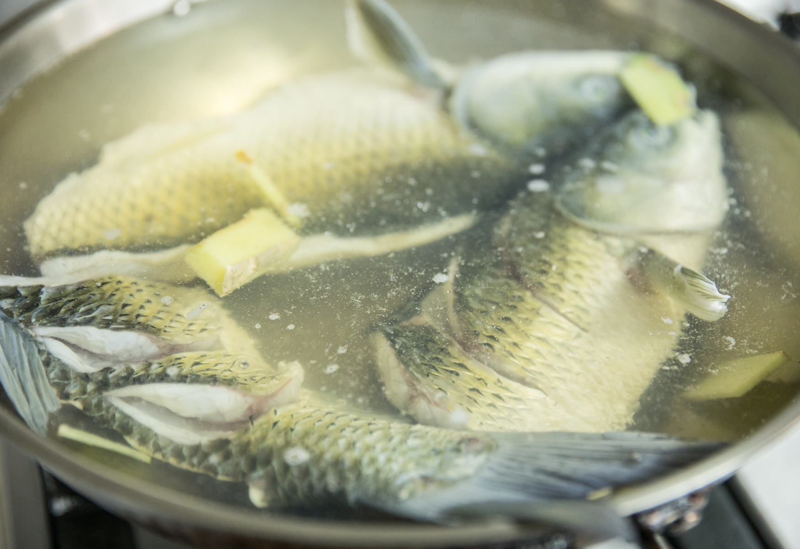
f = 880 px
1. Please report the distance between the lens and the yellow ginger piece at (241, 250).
Estimated at 25.9 cm.
